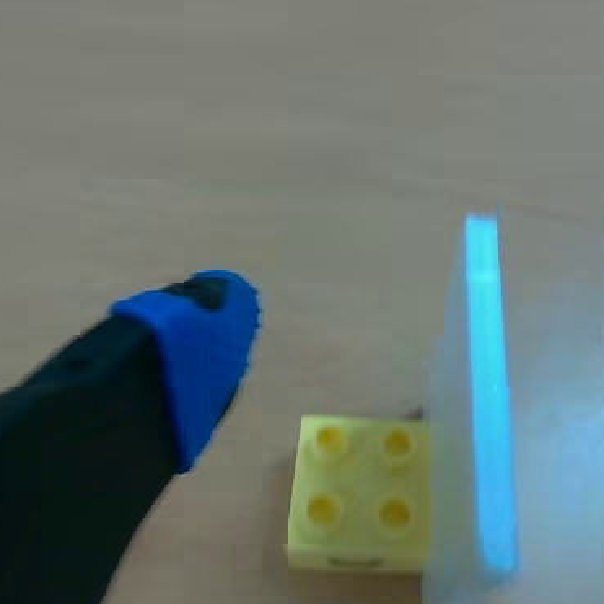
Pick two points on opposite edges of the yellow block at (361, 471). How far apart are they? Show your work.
True span ≈ 3.7 cm
Edge pixels: (357, 571), (364, 418)
Span in the image = √((364 − 357)² + (571 − 418)²) = 153 px
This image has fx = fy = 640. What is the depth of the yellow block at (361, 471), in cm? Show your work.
Distance = focal length × true span / span in the image = 640 × 3.7 / 153 = 15.5 cm
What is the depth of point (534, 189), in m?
0.239
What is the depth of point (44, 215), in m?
0.217
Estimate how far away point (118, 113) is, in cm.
24.6
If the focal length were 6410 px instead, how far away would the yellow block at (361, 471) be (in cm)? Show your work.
Distance = focal length × true span / span in the image = 6410 × 3.7 / 153 = 155.0 cm
